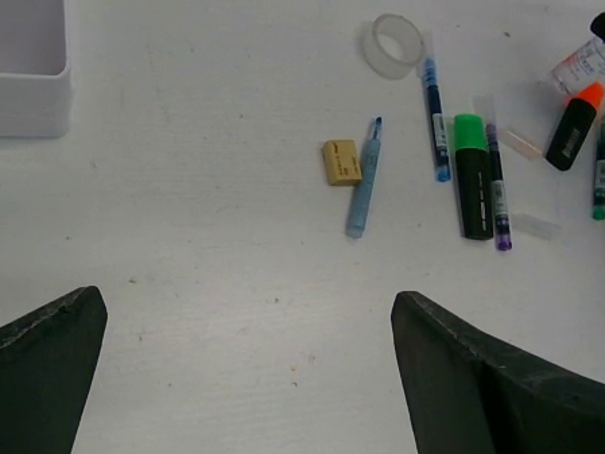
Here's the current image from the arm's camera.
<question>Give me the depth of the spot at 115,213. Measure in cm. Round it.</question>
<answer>33 cm</answer>
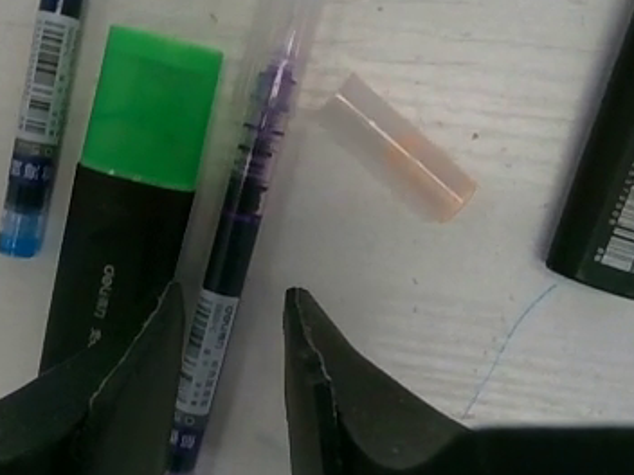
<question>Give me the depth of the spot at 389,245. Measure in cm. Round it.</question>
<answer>17 cm</answer>
